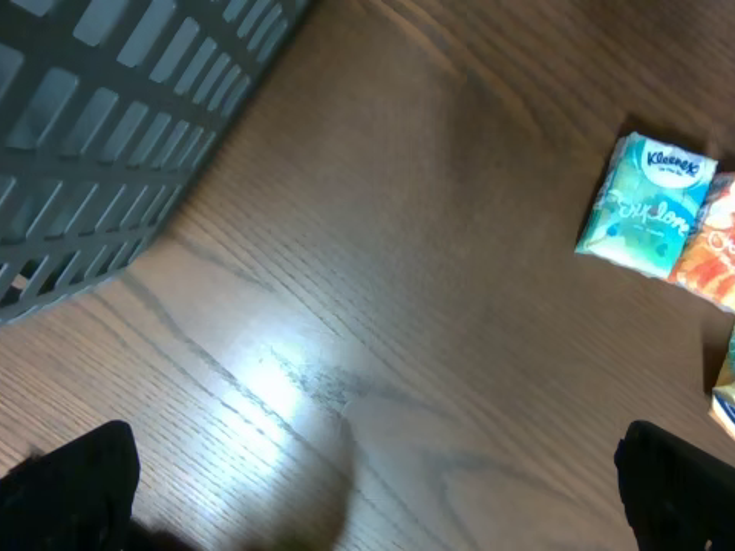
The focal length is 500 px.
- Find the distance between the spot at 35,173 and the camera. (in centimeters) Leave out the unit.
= 15.8
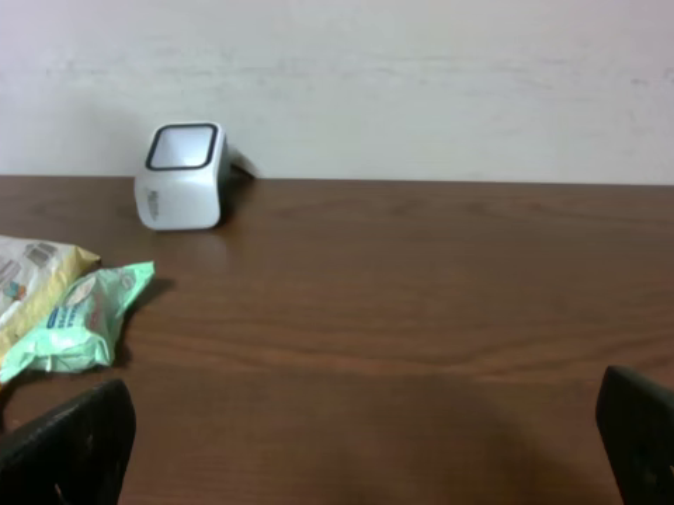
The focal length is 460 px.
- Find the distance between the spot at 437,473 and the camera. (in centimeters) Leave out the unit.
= 25.2
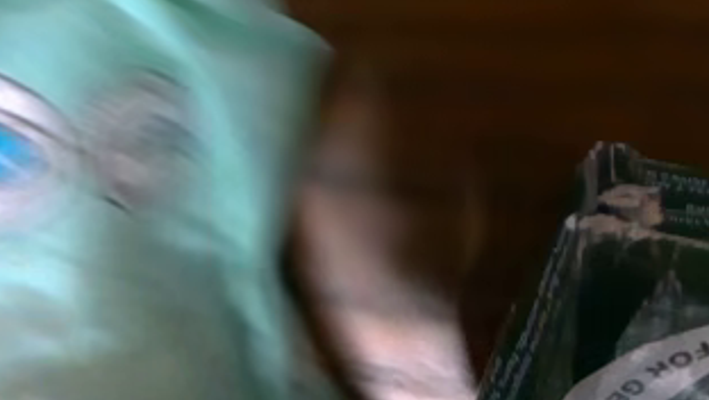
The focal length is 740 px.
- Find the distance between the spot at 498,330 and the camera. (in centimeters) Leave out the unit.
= 10.2
